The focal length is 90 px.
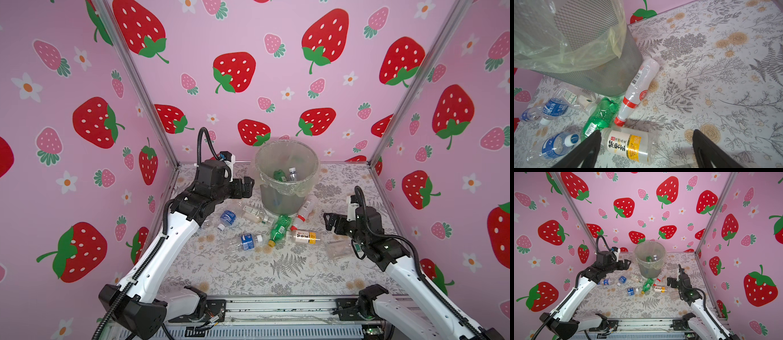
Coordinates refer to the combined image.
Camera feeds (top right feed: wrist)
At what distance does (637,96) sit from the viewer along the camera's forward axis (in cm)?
26.6

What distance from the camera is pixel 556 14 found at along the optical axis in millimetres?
103

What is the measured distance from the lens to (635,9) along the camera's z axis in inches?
18.24

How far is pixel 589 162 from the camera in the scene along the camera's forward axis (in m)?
0.079

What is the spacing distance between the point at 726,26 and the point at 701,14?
0.337 ft

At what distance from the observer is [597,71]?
0.202 m

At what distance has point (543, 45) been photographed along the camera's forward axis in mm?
118

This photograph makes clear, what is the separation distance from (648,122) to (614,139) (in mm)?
95

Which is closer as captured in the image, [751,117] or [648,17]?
[751,117]

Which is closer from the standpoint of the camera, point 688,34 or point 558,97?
point 688,34

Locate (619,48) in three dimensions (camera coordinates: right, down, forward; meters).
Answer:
(-0.055, -0.064, 0.191)

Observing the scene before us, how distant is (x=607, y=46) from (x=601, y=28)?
2.8cm

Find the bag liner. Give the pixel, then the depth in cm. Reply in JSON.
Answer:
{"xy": [595, 47], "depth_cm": 15.8}

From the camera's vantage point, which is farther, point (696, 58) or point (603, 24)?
point (696, 58)

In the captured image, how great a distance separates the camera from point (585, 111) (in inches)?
12.05

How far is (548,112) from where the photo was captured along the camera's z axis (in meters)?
0.354

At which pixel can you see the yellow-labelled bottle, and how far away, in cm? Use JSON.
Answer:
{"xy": [627, 146], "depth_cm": 20.7}

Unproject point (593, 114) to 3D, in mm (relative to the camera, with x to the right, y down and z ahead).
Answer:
(-156, 88, 275)
